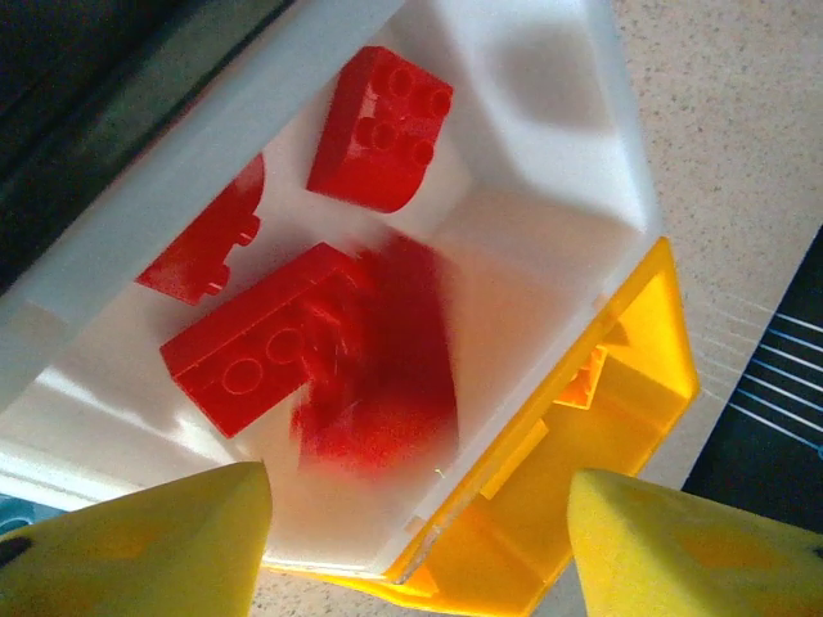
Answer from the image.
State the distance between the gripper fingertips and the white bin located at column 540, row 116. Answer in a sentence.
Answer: The straight-line distance between the gripper tips and the white bin located at column 540, row 116 is 4.5 inches.
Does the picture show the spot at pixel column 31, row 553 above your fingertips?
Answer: No.
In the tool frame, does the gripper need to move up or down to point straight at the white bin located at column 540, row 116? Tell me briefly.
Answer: The gripper should go up.
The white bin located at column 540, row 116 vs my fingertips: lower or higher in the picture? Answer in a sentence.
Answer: The white bin located at column 540, row 116 is higher in the picture.
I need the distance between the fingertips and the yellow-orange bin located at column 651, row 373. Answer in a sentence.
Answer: Measured at the fingertips, my distance to the yellow-orange bin located at column 651, row 373 is 7.4 inches.
